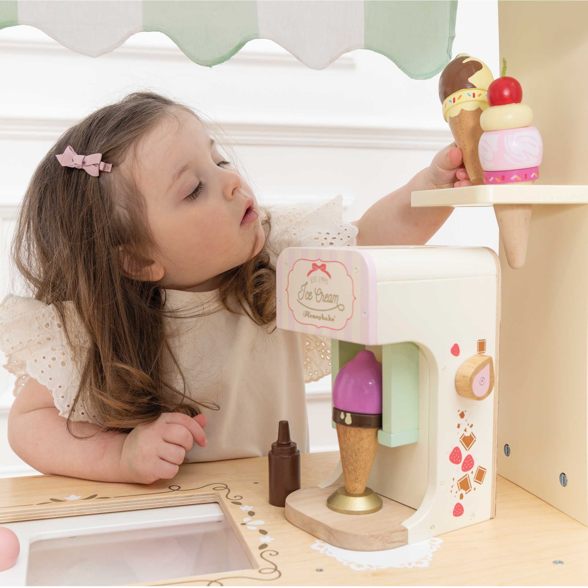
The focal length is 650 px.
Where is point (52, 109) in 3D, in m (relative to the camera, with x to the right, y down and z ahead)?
(-0.53, -0.40, 1.41)

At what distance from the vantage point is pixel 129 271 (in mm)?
821

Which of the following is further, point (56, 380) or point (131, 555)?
point (56, 380)

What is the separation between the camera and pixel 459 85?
23.2 inches

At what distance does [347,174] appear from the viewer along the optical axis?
1573 millimetres

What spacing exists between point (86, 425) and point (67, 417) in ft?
0.09

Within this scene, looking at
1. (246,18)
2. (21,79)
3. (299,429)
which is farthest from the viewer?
(21,79)

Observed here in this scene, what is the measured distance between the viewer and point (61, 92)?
1422 mm

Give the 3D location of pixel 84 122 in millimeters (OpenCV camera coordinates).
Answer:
(-270, -221, 836)

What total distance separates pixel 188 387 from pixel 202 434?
0.58ft

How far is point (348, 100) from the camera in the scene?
1555mm

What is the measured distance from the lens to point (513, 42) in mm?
676

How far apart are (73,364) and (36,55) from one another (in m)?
0.91

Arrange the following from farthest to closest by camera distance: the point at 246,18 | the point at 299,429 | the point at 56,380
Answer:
the point at 299,429 > the point at 56,380 > the point at 246,18

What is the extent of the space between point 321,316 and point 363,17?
0.33 m

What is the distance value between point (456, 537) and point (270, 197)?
105cm

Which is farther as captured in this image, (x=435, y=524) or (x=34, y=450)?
(x=34, y=450)

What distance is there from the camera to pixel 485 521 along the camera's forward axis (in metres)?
0.58

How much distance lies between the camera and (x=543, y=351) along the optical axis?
0.62 m

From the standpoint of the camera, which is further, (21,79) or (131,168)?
(21,79)

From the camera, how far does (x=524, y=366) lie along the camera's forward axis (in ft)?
2.13

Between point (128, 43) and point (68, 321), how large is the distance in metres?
0.85

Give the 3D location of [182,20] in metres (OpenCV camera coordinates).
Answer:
(-0.11, -0.26, 0.61)
